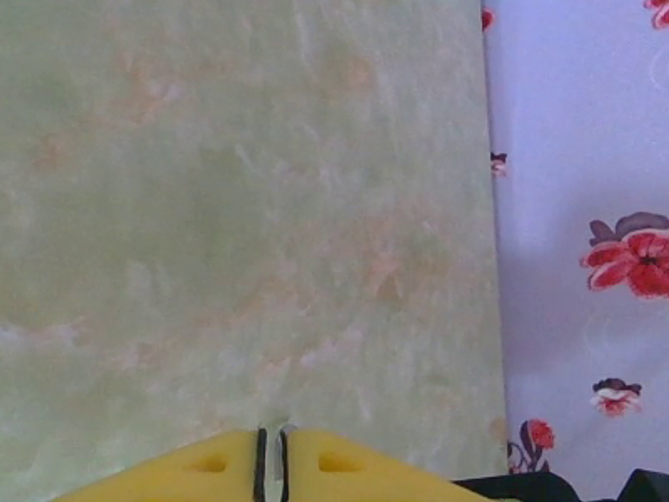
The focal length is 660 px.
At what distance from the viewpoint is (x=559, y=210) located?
72.4 cm

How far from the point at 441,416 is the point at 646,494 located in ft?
1.191

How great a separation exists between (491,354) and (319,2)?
15.42 inches

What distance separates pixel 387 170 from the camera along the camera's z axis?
448mm

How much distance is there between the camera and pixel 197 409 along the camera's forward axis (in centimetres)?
25.4

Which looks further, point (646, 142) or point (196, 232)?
point (646, 142)

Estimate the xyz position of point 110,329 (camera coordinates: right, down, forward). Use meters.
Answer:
(-0.076, 0.027, 0.216)

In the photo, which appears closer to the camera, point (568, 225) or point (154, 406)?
point (154, 406)

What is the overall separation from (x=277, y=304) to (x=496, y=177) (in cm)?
50.2

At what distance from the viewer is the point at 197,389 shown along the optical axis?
255mm

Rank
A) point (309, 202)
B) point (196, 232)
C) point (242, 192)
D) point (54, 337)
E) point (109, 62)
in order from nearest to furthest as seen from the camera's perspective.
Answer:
point (54, 337)
point (109, 62)
point (196, 232)
point (242, 192)
point (309, 202)

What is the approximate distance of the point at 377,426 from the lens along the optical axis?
403 mm

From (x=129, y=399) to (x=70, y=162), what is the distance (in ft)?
0.273

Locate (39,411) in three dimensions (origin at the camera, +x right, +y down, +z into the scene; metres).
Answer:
(-0.088, 0.048, 0.189)

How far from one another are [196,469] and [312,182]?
0.283 metres

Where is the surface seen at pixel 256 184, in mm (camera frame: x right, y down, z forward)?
(-37, -31, 303)

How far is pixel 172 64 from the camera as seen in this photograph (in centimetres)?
25.3

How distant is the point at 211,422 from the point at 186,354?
3.2 cm

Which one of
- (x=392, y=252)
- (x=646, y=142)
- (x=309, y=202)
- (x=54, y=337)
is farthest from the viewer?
(x=646, y=142)

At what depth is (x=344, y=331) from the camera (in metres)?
0.373

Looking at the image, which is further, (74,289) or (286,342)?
(286,342)

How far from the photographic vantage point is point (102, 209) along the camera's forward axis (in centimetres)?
21.6

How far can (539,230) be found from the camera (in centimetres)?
73.0
